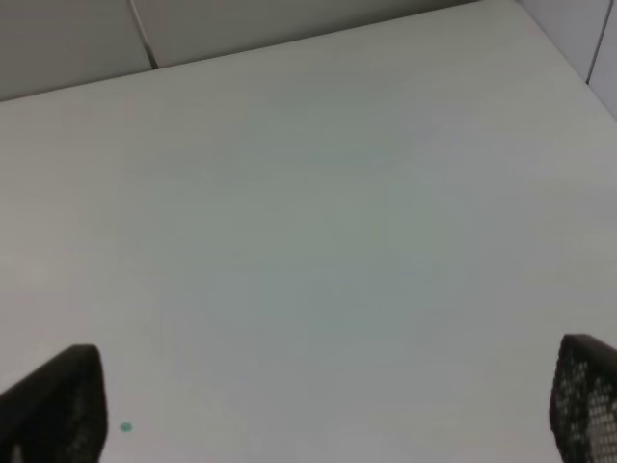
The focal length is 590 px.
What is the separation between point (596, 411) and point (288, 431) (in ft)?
0.99

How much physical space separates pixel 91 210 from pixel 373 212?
0.819 feet

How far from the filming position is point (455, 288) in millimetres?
432

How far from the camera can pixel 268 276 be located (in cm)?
45.7

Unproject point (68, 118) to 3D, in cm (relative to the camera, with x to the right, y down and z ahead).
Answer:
(-25.1, -11.9, 61.5)

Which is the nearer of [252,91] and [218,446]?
[218,446]

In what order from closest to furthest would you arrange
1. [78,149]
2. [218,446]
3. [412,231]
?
1. [218,446]
2. [412,231]
3. [78,149]

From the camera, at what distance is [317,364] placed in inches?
15.96

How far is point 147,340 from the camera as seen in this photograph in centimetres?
43.2

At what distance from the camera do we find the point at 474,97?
1.866 feet

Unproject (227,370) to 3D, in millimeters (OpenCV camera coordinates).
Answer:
(-58, 96, 410)

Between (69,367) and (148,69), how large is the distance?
613 mm

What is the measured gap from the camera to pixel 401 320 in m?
0.42

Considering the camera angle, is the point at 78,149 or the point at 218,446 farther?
the point at 78,149

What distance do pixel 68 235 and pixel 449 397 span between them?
13.35 inches

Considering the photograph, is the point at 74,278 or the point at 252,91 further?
the point at 252,91

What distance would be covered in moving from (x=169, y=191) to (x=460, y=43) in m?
0.34

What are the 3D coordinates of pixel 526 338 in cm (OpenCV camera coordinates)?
(14.7, 7.2, 40.1)

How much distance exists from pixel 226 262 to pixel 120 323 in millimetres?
91

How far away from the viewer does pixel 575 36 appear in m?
0.57

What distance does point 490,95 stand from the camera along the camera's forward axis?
569 mm

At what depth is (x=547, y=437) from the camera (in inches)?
14.05

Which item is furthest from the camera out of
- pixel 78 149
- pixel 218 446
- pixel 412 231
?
pixel 78 149
